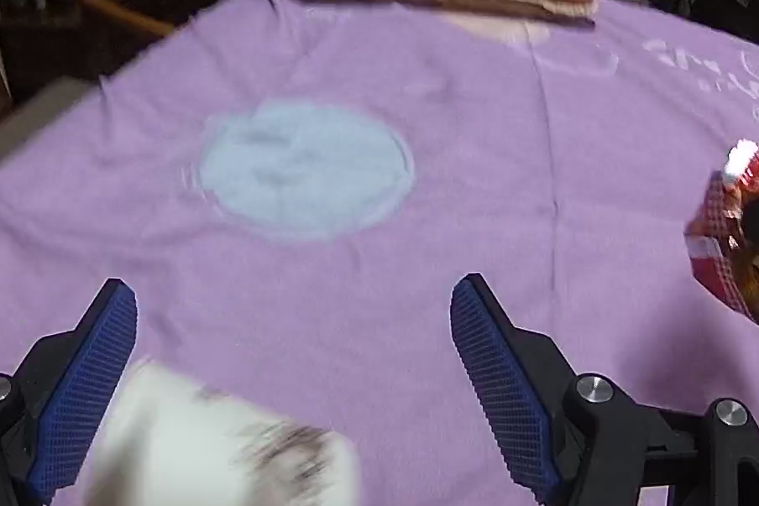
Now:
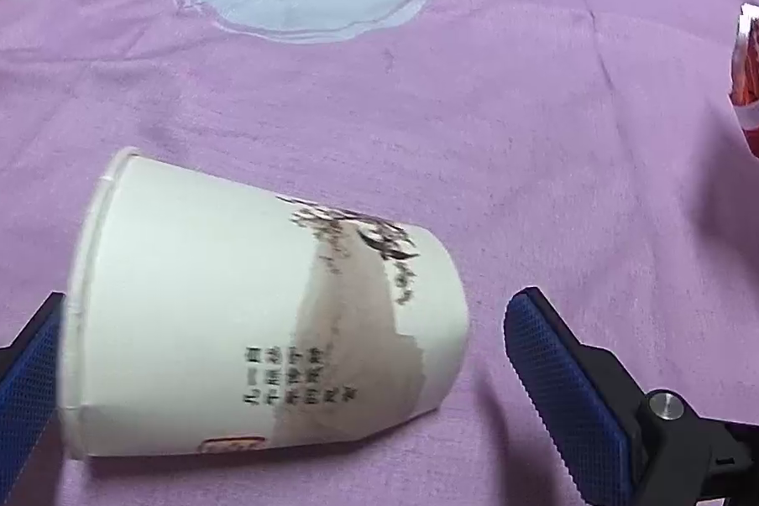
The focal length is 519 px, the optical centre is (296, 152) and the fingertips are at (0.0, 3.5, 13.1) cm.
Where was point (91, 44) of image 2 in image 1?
[110, 216]
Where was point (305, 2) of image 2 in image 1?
[294, 192]
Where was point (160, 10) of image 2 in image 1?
[170, 187]
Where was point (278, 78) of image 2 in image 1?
[261, 276]
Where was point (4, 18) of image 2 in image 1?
[35, 179]
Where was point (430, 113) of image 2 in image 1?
[380, 319]
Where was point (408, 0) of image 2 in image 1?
[387, 193]
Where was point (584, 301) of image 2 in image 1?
[465, 492]
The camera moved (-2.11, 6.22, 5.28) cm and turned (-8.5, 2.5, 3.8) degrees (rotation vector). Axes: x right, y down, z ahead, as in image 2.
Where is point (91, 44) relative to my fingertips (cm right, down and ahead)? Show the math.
Match in image 1: (110, 216)
Lens distortion: too large to triangulate
Depth ≈ 25.4 cm
Right of the camera ≈ -10.8 cm
Down from the camera ≈ -5.7 cm
Offset = (right, down, depth) − fingertips = (-10.8, -5.7, 25.4) − (0.0, 3.5, 13.1) = (-10.8, -9.2, 12.3) cm
If I closed now, would that point be between the fingertips? no
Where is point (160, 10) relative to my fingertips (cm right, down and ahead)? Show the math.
Match in image 1: (170, 187)
Lens distortion: too large to triangulate
Depth ≈ 28.2 cm
Right of the camera ≈ -7.8 cm
Down from the camera ≈ -8.2 cm
Offset = (right, down, depth) − fingertips = (-7.8, -8.2, 28.2) − (0.0, 3.5, 13.1) = (-7.8, -11.7, 15.1) cm
If I closed now, would that point be between the fingertips? no
